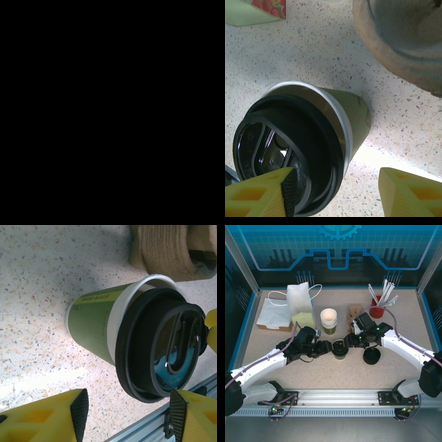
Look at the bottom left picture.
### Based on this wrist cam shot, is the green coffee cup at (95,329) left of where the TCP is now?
yes

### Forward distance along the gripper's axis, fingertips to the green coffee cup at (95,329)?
approx. 0.058 m

